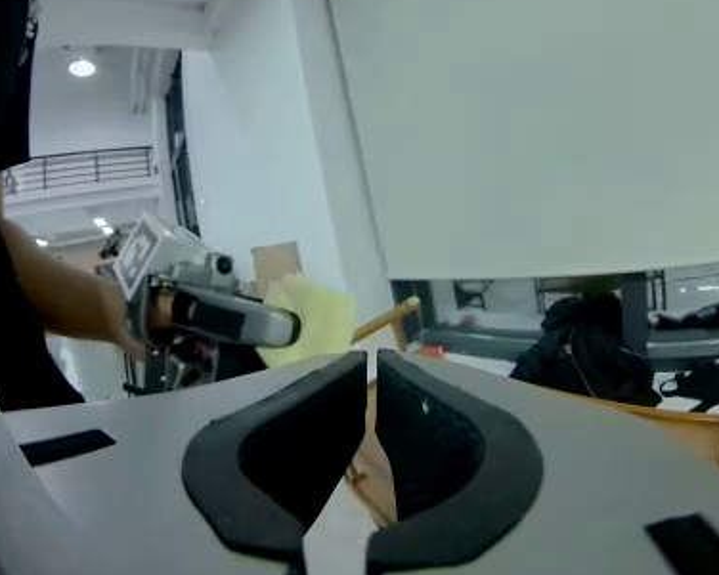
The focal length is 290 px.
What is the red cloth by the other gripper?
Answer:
The cloth-like item by the other gripper is pale yellow, not red.
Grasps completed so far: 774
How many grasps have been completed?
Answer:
774 grasps have been completed so far.
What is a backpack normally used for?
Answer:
A backpack is normally used for carrying belongings on your back.
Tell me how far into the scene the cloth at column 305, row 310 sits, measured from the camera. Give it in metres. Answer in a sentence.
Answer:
The cloth at column 305, row 310 is at a depth of 0.20 metres.
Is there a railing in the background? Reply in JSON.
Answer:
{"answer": "yes"}
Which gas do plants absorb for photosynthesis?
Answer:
Carbon dioxide
